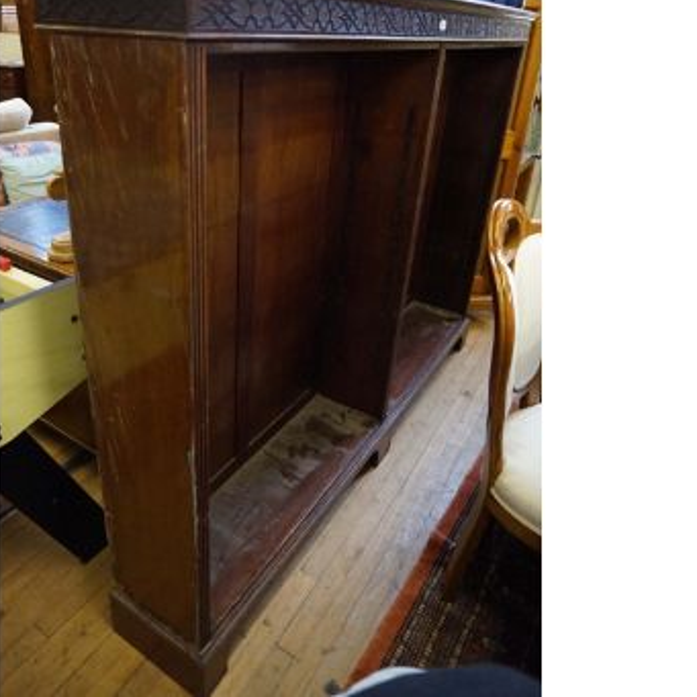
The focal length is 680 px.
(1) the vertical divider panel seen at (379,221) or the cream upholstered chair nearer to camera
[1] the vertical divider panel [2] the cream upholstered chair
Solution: 2
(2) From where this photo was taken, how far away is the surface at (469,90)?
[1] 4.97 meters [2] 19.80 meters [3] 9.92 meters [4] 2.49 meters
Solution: 4
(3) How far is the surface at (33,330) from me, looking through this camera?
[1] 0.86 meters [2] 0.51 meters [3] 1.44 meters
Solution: 3
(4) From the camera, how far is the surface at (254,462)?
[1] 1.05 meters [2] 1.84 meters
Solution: 2
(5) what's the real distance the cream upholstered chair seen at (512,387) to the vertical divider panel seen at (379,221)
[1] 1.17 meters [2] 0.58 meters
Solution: 2
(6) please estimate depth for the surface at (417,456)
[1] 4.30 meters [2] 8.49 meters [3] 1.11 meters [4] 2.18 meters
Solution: 4
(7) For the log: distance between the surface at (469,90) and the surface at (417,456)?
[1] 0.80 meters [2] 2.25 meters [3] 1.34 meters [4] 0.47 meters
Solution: 3
